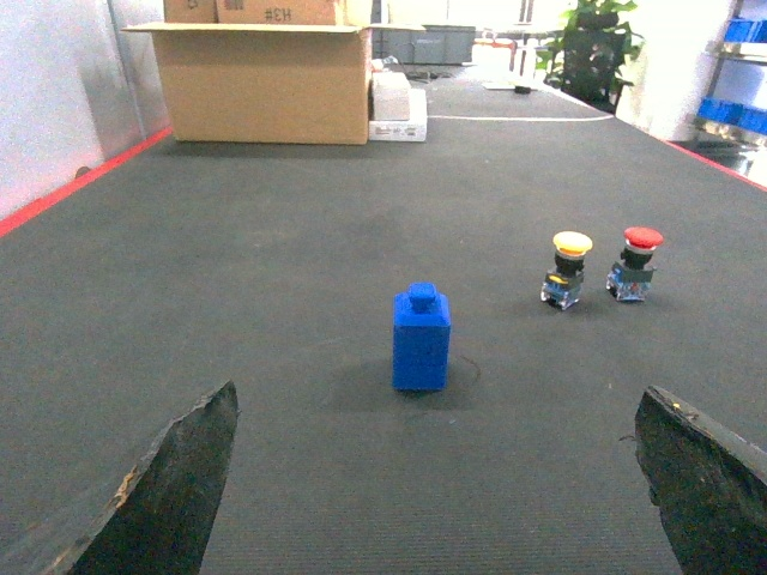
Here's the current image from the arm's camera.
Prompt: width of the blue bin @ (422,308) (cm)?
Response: I'd put it at 4.5 cm.

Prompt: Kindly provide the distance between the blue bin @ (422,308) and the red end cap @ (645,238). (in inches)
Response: Around 11.1 in, point to point.

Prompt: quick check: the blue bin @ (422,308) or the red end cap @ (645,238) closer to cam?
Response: It's the blue bin.

